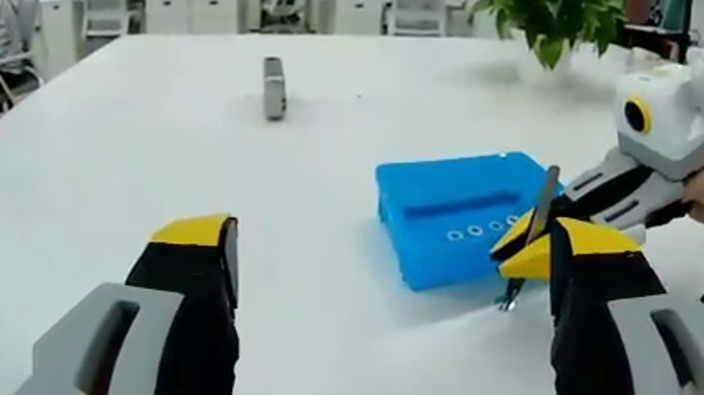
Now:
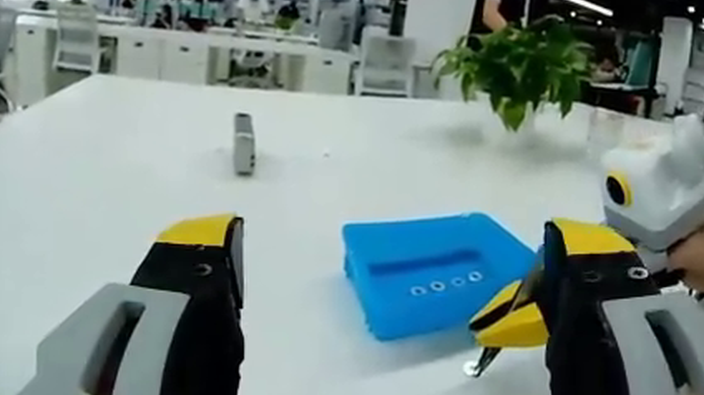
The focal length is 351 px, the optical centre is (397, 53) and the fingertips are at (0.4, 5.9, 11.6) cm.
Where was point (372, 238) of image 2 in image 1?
[407, 179]
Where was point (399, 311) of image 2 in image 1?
[434, 257]
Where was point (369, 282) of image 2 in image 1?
[404, 228]
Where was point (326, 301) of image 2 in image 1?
[360, 245]
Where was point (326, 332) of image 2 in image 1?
[358, 282]
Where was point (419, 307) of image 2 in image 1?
[455, 253]
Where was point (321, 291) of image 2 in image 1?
[355, 235]
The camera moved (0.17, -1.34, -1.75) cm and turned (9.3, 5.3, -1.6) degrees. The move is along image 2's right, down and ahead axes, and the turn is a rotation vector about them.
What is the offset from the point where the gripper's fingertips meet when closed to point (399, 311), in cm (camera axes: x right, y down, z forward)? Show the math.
Same point in image 1: (434, 257)
Lens distortion: too large to triangulate
Depth: about 20.7 cm
Right of the camera: about 0.1 cm
Down from the camera: about 18.9 cm
Offset = (right, down, depth) - fingertips = (0.1, 18.9, 20.7) - (0.4, 5.9, 11.6) = (-0.3, 13.0, 9.1) cm
Would closing now pinch that exact spot? no
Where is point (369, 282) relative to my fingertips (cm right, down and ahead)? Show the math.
Same point in image 1: (404, 228)
Lens distortion: too large to triangulate
Depth: about 23.0 cm
Right of the camera: about -2.2 cm
Down from the camera: about 17.8 cm
Offset = (right, down, depth) - fingertips = (-2.2, 17.8, 23.0) - (0.4, 5.9, 11.6) = (-2.6, 11.9, 11.4) cm
Would closing now pinch that exact spot? no
